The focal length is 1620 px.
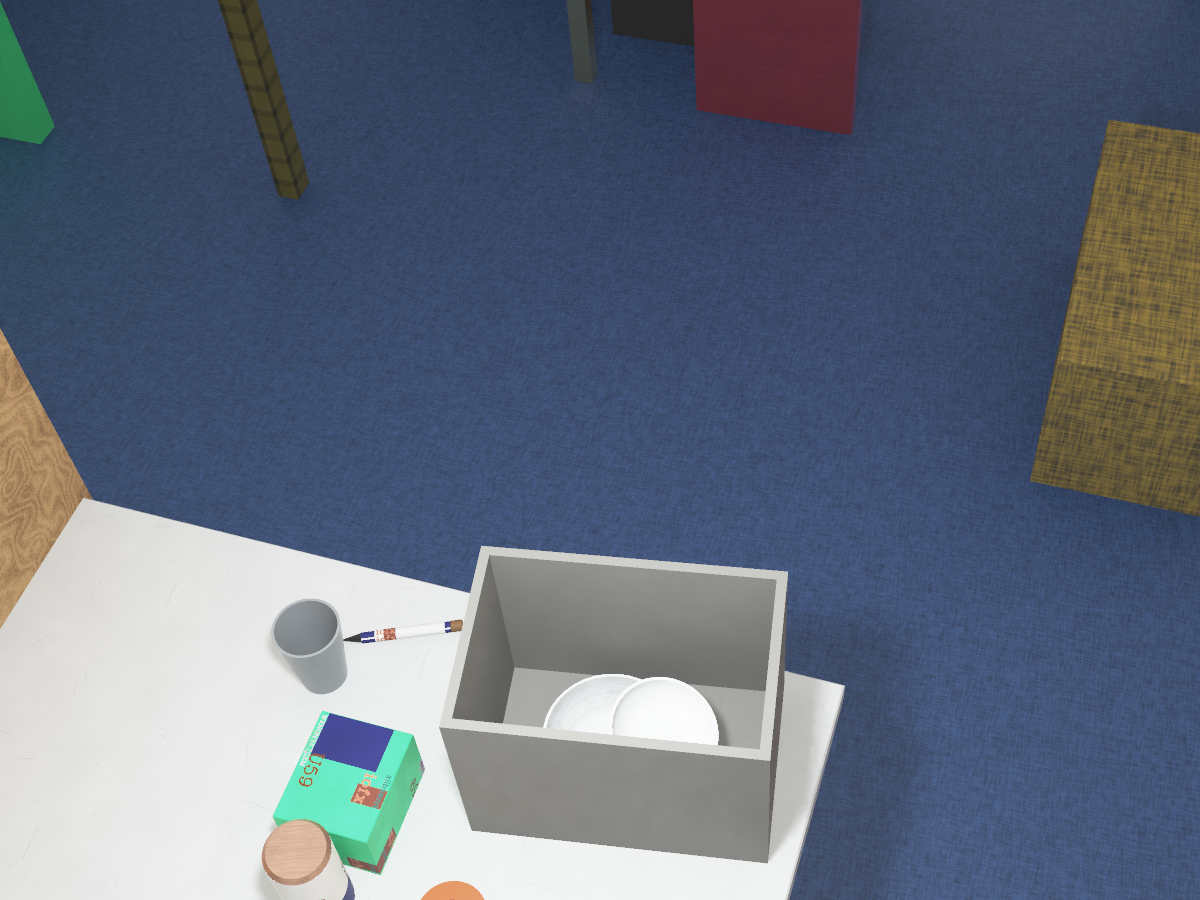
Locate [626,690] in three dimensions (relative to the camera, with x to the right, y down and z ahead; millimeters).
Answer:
(26, 239, 1611)

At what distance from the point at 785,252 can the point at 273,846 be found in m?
1.75

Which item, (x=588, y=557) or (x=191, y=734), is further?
(x=191, y=734)

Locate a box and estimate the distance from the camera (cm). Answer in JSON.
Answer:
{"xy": [354, 787], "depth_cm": 159.8}

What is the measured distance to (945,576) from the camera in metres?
2.52

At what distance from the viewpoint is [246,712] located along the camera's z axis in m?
1.75

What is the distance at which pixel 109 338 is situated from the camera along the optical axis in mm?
2964

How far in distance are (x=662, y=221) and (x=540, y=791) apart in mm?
1687

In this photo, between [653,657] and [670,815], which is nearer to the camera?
[670,815]

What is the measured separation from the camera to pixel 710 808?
1522 mm

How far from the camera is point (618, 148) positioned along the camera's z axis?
3.18 metres

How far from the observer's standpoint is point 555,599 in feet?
5.35

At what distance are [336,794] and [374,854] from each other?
0.07 m

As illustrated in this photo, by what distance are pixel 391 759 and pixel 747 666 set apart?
1.232 ft

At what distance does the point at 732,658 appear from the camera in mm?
1671

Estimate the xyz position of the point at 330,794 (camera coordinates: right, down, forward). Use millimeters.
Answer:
(-265, 339, 1595)

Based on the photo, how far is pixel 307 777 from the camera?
5.276 feet

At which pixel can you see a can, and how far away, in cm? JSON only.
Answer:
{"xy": [305, 863], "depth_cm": 150.5}

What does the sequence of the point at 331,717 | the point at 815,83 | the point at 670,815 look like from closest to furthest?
the point at 670,815
the point at 331,717
the point at 815,83
